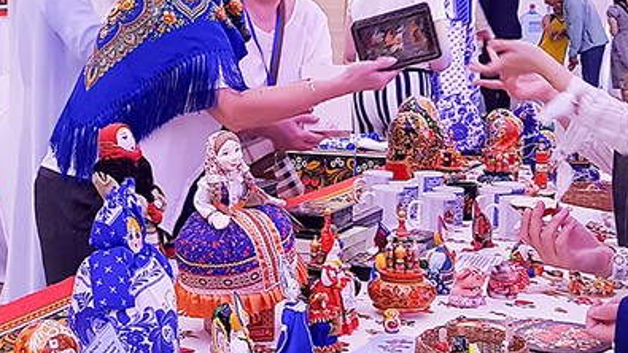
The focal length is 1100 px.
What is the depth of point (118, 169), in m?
1.444
